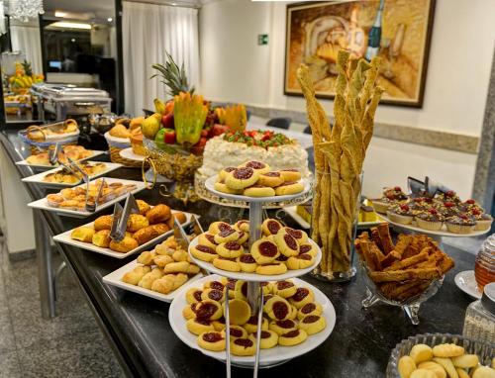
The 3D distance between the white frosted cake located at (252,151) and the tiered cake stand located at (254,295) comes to 59 centimeters.
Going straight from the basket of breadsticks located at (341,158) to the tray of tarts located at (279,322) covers 40 centimeters.
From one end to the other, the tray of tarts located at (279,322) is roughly 28 centimeters.
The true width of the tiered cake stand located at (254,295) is 25 centimeters.
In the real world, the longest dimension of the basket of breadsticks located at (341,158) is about 47 centimeters.
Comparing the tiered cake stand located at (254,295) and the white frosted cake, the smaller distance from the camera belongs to the tiered cake stand.
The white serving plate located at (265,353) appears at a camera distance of 106 centimeters.
